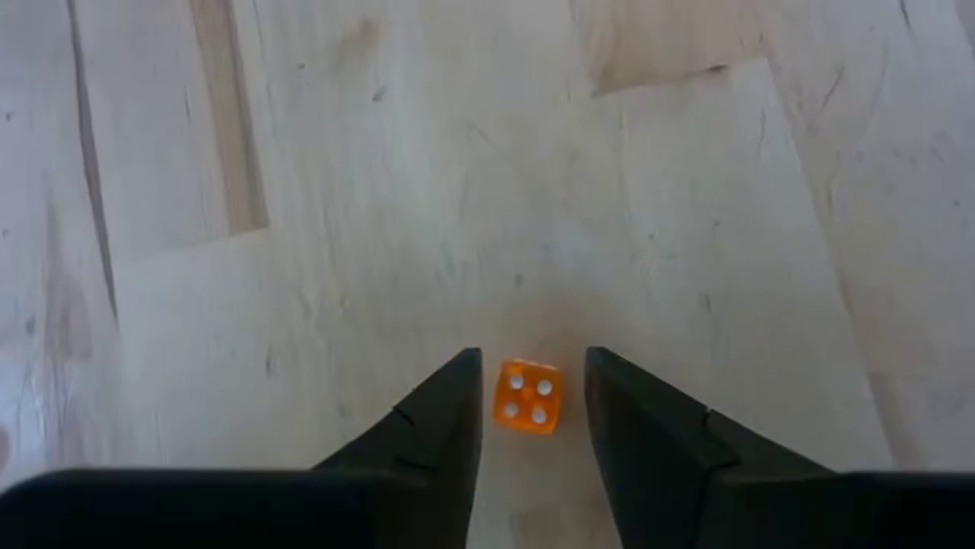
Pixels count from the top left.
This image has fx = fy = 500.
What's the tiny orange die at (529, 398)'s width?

Approximately 0.6 inches

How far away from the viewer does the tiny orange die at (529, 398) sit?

Approximately 4.4 inches

